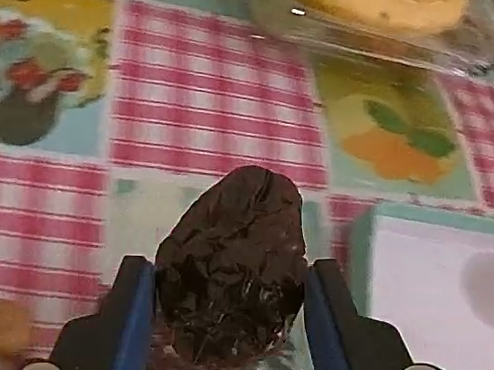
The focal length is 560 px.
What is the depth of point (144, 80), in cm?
31.1
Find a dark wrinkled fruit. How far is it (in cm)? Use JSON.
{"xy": [231, 266], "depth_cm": 12.0}
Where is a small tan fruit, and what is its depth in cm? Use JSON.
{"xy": [4, 324], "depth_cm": 20.5}
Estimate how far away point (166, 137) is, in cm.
29.5
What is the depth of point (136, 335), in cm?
9.1
